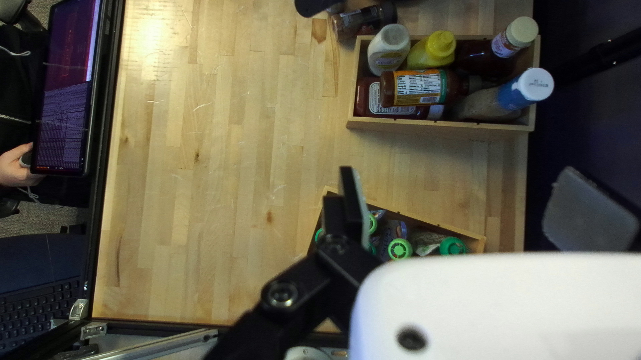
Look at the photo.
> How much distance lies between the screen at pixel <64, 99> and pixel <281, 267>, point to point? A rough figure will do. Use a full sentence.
The direct distance between the screen at pixel <64, 99> and pixel <281, 267> works out to 53 cm.
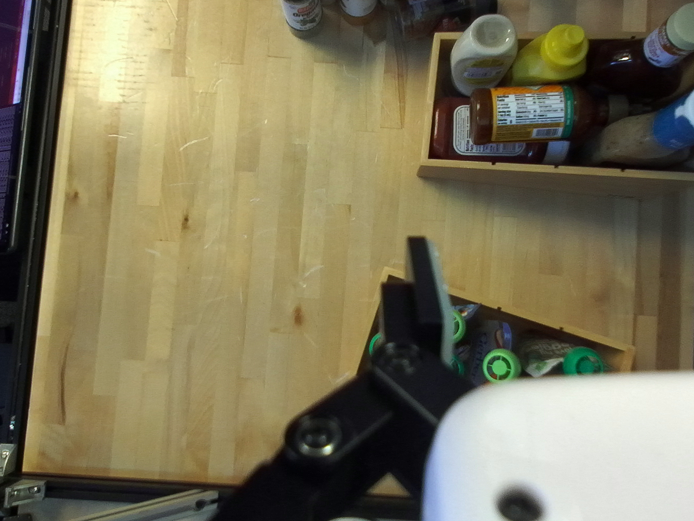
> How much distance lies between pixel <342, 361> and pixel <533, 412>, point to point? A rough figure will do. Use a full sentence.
The direct distance between pixel <342, 361> and pixel <533, 412> works out to 56 cm.
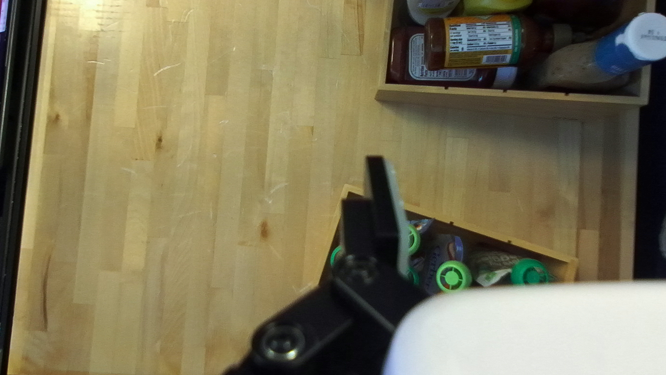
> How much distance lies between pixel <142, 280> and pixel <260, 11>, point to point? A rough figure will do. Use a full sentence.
The direct distance between pixel <142, 280> and pixel <260, 11> works out to 37 cm.
